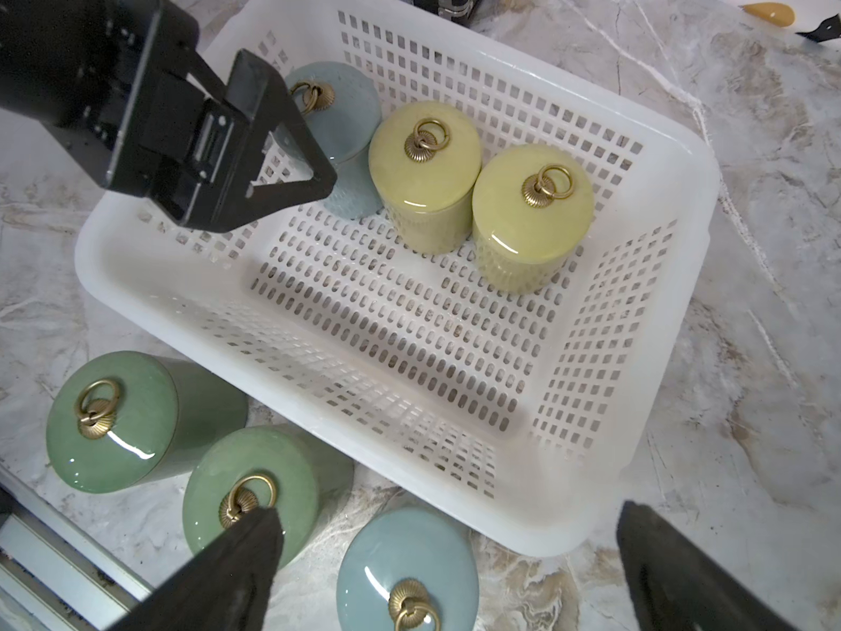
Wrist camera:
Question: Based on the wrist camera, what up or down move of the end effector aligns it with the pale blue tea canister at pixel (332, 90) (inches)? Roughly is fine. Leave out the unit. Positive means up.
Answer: 4

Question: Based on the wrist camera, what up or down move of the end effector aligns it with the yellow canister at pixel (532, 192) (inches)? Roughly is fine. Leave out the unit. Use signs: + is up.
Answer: 2

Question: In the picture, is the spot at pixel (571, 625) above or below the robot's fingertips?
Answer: below

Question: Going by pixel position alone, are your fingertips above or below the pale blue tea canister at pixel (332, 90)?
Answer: below

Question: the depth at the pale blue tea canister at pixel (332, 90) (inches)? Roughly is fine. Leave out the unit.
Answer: 10

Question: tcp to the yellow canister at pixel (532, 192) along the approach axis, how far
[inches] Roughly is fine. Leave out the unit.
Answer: 7

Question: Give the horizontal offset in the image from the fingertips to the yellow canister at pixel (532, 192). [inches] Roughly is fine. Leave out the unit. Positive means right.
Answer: 2

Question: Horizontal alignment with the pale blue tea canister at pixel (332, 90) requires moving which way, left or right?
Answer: left

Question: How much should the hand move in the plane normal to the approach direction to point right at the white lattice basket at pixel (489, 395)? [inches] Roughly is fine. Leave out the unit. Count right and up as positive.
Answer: 1, -4

